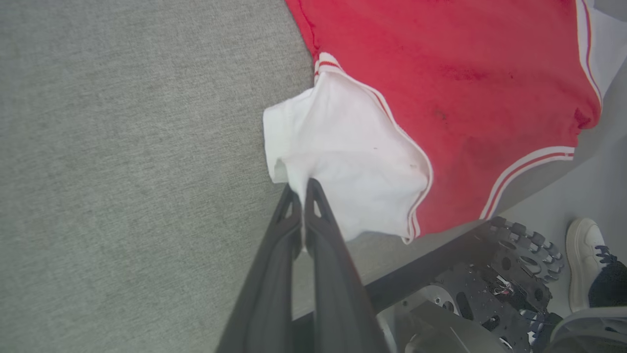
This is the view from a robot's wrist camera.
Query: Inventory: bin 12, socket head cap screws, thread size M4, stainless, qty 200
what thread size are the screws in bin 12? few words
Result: M4 thread
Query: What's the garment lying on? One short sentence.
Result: The garment is lying partly on a grey fabric-like surface.
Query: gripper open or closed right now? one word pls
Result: Closed
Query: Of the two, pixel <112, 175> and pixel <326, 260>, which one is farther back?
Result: Pixel <112, 175>.
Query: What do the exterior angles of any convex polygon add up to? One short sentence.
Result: They add up to 360 degrees, taking one at each vertex.
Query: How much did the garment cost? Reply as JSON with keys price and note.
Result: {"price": null, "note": "can't tell from the photo"}
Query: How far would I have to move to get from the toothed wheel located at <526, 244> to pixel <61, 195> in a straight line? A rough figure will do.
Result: 66 cm.
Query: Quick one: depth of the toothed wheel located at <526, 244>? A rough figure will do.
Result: 45 cm.
